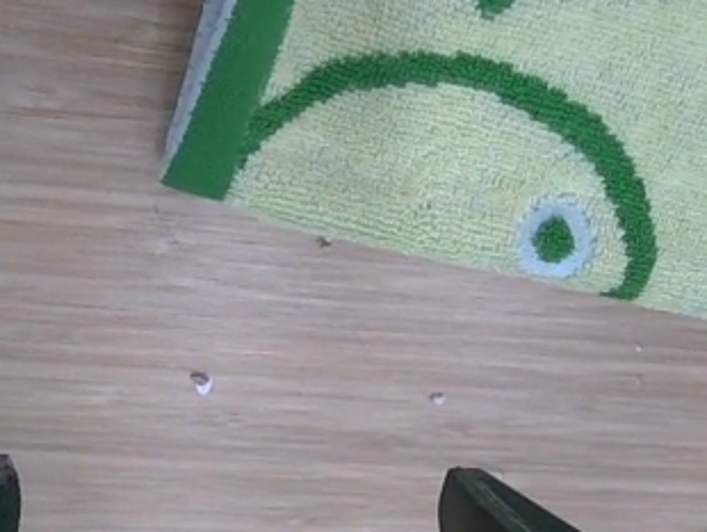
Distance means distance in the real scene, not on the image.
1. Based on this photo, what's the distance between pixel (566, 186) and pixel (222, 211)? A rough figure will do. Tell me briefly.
About 83 mm apart.
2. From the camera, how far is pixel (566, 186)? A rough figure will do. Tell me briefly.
226 mm or so.
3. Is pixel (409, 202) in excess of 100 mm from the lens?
yes
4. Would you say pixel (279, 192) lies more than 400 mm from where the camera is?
no
